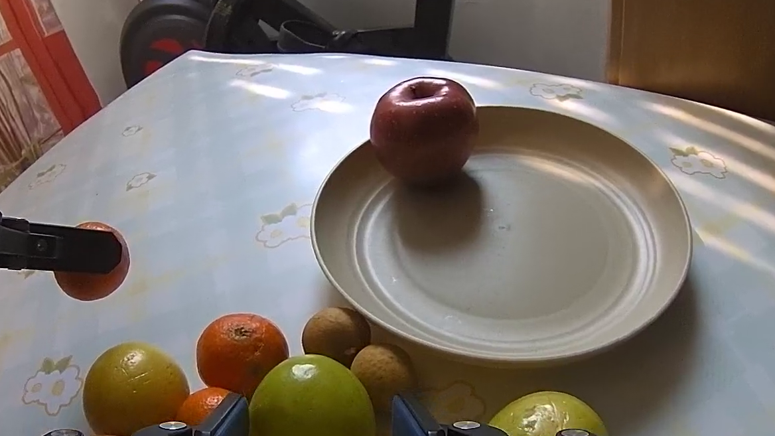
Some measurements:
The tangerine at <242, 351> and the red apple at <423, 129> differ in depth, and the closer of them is the tangerine.
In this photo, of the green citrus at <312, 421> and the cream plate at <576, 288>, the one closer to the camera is the green citrus.
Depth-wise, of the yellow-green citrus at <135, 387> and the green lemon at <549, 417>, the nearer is the green lemon.
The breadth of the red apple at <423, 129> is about 0.06 metres.
